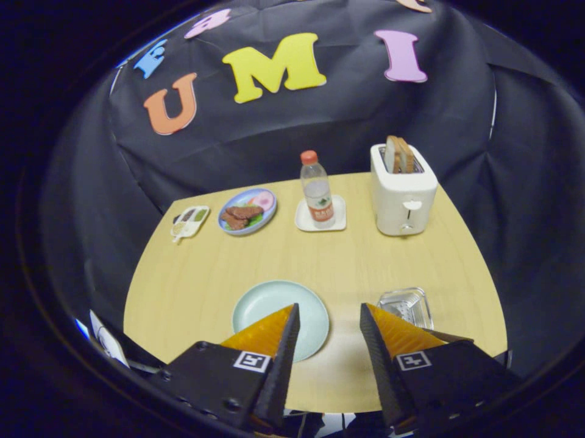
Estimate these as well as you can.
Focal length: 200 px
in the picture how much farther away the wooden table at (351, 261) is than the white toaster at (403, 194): Approx. 9cm.
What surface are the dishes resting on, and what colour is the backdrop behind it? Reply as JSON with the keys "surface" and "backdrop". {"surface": "light wooden table", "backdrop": "black"}
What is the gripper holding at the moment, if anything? The gripper's jaws are open and it isn't holding anything.
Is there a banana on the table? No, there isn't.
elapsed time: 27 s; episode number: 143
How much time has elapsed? 27 s
